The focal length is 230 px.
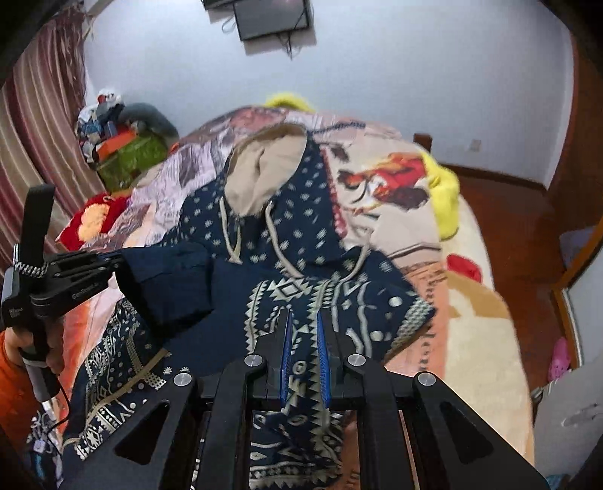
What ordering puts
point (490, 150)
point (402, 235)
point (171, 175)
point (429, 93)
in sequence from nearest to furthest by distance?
1. point (402, 235)
2. point (171, 175)
3. point (429, 93)
4. point (490, 150)

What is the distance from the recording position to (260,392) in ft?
0.21

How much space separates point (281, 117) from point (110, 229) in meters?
0.62

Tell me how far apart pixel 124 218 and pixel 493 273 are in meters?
1.43

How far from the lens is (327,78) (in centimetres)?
105.6

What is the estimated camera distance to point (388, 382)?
0.07 m

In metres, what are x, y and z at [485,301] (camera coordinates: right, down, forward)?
(0.195, 0.050, 0.189)

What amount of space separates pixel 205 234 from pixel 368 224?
0.23 m

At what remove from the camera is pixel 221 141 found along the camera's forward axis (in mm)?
580

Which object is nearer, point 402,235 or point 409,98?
point 402,235

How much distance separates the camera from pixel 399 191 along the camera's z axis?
0.34m

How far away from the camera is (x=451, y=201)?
1.118 feet

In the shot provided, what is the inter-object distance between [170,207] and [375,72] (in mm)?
1285

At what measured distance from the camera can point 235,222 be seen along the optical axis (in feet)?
1.05

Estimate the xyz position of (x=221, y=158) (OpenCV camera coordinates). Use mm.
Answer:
(-220, -256, 552)

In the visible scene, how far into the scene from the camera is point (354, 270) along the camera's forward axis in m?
0.23

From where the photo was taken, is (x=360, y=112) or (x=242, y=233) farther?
(x=360, y=112)

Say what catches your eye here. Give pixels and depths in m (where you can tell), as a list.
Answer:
- navy hoodie (294, 233): 0.292 m
- red cushion (91, 222)
- striped curtain (42, 124)
- plain navy sleeve (170, 279): 0.226 m
- colourful printed blanket (396, 211): 0.307 m
- green box (128, 158): 1.132 m
